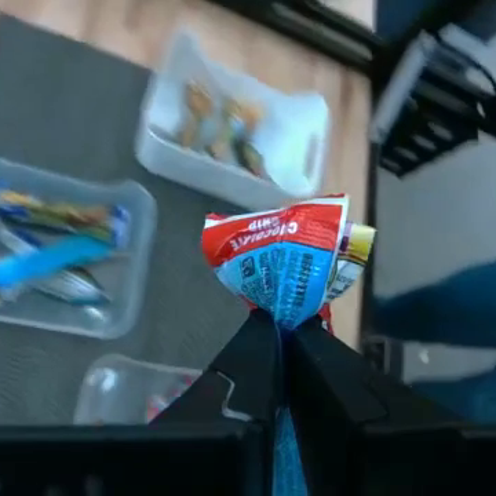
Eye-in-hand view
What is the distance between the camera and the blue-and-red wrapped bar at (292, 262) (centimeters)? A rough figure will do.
10 centimeters
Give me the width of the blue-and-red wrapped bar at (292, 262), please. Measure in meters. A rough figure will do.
0.04 meters
